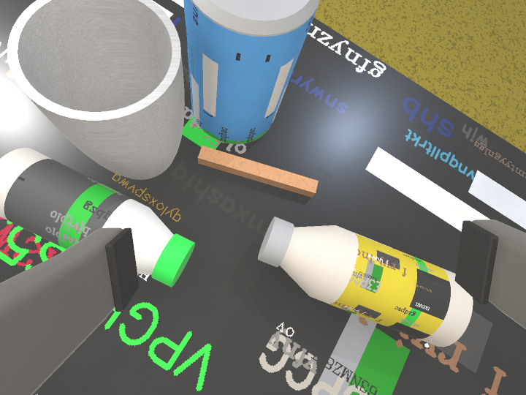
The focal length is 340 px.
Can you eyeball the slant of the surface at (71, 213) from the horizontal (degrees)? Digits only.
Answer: 9
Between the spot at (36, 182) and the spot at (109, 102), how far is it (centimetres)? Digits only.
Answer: 7
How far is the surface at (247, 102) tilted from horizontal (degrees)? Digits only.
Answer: 90
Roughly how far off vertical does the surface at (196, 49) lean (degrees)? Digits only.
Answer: 0
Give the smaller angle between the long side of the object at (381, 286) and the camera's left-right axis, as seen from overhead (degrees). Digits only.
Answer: 20
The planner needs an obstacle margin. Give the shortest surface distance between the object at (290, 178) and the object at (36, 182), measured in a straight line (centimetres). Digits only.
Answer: 5
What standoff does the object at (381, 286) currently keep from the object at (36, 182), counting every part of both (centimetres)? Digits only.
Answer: 4
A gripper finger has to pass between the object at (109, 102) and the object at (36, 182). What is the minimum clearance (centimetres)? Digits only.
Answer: 1
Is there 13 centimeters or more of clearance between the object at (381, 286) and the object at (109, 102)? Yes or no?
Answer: No.
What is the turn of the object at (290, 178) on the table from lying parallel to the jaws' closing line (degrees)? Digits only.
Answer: 16
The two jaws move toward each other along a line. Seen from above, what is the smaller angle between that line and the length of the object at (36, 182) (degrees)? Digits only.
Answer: 26
